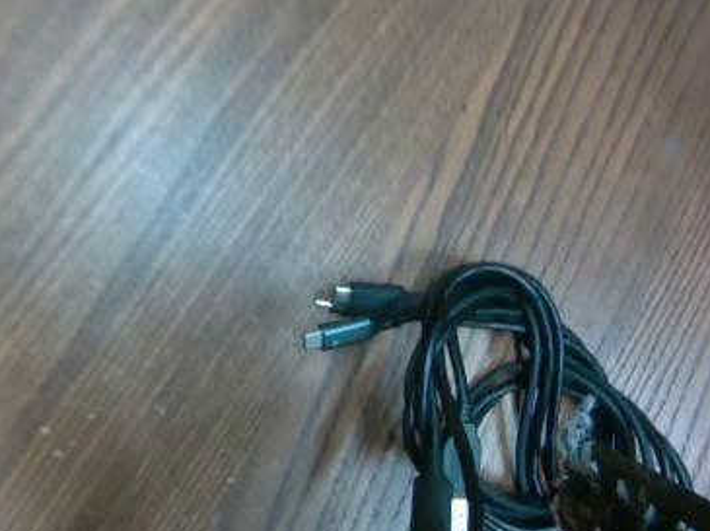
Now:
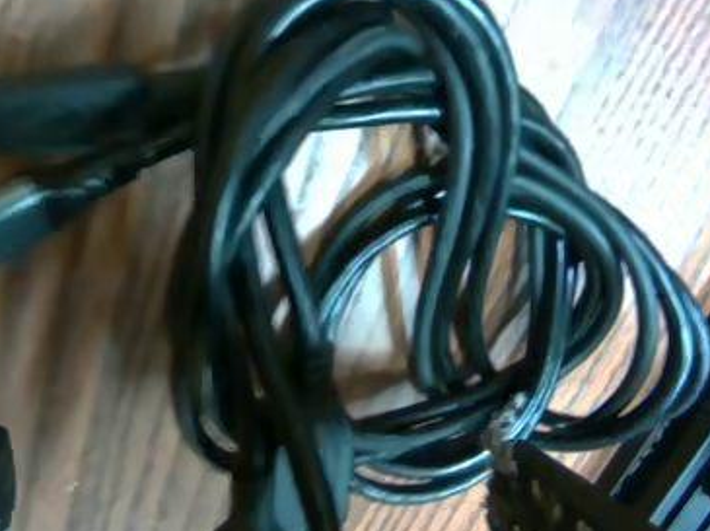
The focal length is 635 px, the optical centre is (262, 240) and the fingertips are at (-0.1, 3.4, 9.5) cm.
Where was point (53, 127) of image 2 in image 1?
[371, 305]
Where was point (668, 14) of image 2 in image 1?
[652, 311]
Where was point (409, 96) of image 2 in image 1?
[510, 320]
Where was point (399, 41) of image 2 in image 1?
[505, 294]
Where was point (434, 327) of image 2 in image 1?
[527, 451]
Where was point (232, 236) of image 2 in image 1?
[435, 348]
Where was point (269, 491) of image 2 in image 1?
[441, 454]
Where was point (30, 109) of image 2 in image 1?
[366, 296]
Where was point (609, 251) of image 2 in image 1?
[627, 423]
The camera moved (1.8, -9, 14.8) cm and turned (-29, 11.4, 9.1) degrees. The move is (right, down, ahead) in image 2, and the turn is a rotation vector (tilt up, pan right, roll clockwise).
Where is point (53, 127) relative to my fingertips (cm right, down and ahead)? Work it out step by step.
Same point in image 1: (371, 305)
Lens distortion: small
With the camera's turn undone = (371, 305) rotated by (29, -11.4, -9.1) degrees = (227, -39)
Disparity in x = 227 − 53 = 174 px
Pixels from centre = 227 − 262 = -35 px
Depth = (focal length × move right − pixels from centre × move ahead) ÷ disparity = (635 × 1.8 − (-35) × 14.8) ÷ 174 = (1143 − (-518)) ÷ 174 = 1661 ÷ 174 = 9.5 cm
Right of the camera = (x − centre x) × depth ÷ focal length = (53 − 262) × 9.5 ÷ 635 = -3.1 cm
Down from the camera = (y − centre y) × depth ÷ focal length = (127 − 240) × 9.5 ÷ 635 = -1.7 cm
Offset = (right, down, depth) − fingertips = (-3.1, -1.7, 9.5) − (-0.1, 3.4, 9.5) = (-3.0, -5.1, 0.0) cm
Between the fingers? no
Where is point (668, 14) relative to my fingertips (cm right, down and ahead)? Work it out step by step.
Same point in image 1: (652, 311)
Lens distortion: small
With the camera's turn undone = (652, 311) rotated by (29, -11.4, -9.1) degrees = (502, -70)
Disparity in x = 502 − 668 = -166 px
Pixels from centre = 502 − 262 = 240 px
Depth = (focal length × move right − pixels from centre × move ahead) ÷ disparity = (635 × 1.8 − 240 × 14.8) ÷ (-166) = (1143 − 3552) ÷ (-166) = -2409 ÷ (-166) = 14.5 cm
Right of the camera = (x − centre x) × depth ÷ focal length = (668 − 262) × 14.5 ÷ 635 = 9.3 cm
Down from the camera = (y − centre y) × depth ÷ focal length = (14 − 240) × 14.5 ÷ 635 = -5.2 cm
Offset = (right, down, depth) − fingertips = (9.3, -5.2, 14.5) − (-0.1, 3.4, 9.5) = (9.4, -8.6, 5.0) cm
Between the fingers? no
